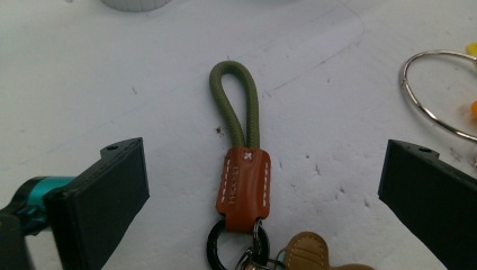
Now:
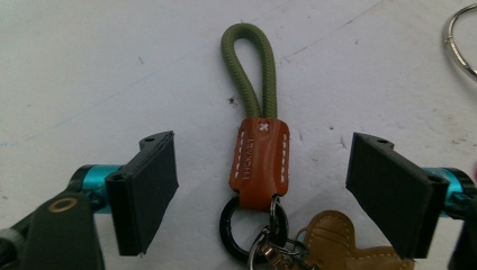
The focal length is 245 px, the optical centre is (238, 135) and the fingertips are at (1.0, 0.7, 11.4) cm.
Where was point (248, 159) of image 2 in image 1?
[234, 185]
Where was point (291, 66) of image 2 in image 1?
[272, 100]
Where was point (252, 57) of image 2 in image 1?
[237, 92]
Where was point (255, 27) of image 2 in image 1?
[240, 65]
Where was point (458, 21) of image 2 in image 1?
[410, 66]
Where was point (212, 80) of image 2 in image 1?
[200, 111]
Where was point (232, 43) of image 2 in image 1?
[219, 78]
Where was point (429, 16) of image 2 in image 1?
[387, 60]
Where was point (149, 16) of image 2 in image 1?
[143, 50]
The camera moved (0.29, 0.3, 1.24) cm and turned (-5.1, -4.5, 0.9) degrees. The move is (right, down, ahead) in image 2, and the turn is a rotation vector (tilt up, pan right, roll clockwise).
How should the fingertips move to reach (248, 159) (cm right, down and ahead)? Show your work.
In image 1: (234, 185)
Lens distortion: small
Corrected for the turn = (234, 185) rotated by (5.1, 4.5, -0.9) degrees = (254, 163)
Parallax in x = 254 - 248 = 6 px, too small to triangulate
Depth ≈ 10.3 cm
Right of the camera = (x - centre x) · depth / focal length = (248 - 238) · 10.3 / 245 = 0.4 cm
Down from the camera = (y - centre y) · depth / focal length = (159 - 135) · 10.3 / 245 = 1.0 cm
From the fingertips = (right, down, depth) - fingertips = (0.4, 1.0, 10.3) - (1.0, 0.7, 11.4) = (-0.6, 0.3, -1.1) cm
Is that point where the fingertips would close? yes
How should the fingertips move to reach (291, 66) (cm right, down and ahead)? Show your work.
In image 1: (272, 100)
Lens distortion: small
Corrected for the turn = (272, 100) rotated by (5.1, 4.5, -0.9) degrees = (292, 76)
Parallax in y = 76 - 66 = 10 px
Pixels from centre = 76 - 135 = -59 px
Depth = (focal length · move down - pixels from centre · move ahead) / parallax = (245 · 0.3 - (-59) · 1.24) / 10 = (73.5 - (-73.16)) / 10 = 146.66 / 10 = 14.7 cm
Right of the camera = (x - centre x) · depth / focal length = (291 - 238) · 14.7 / 245 = 3.2 cm
Down from the camera = (y - centre y) · depth / focal length = (66 - 135) · 14.7 / 245 = -4.1 cm
From the fingertips = (right, down, depth) - fingertips = (3.2, -4.1, 14.7) - (1.0, 0.7, 11.4) = (2.2, -4.8, 3.3) cm
Is that point where the fingertips would close? no
